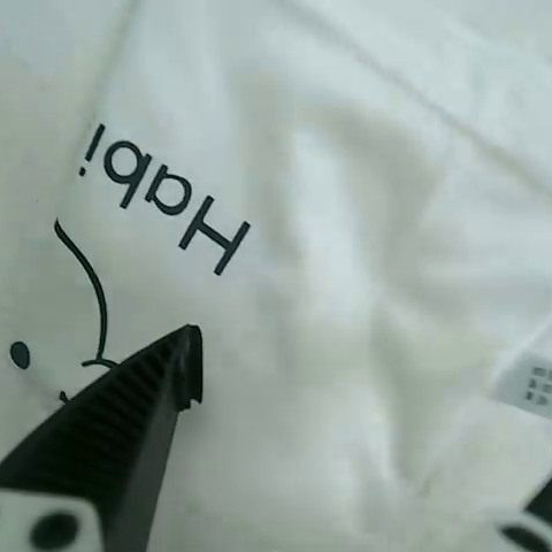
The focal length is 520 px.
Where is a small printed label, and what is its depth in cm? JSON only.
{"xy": [537, 385], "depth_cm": 15.5}
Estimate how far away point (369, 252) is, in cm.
16.4
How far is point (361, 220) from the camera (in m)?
0.163
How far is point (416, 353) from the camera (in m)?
0.163
